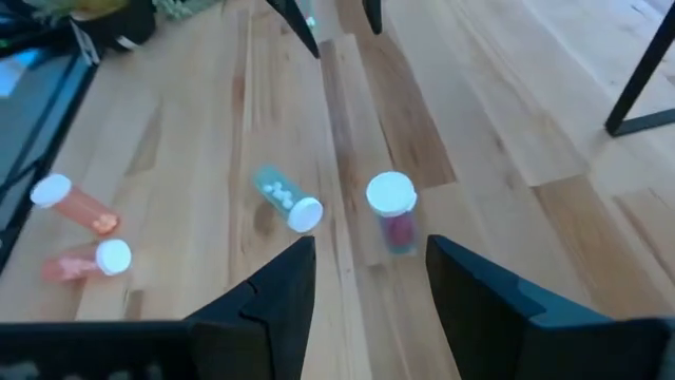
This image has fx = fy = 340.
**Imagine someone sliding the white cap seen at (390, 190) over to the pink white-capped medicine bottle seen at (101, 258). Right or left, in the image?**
Left.

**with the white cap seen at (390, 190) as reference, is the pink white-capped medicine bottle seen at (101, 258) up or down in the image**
Down.

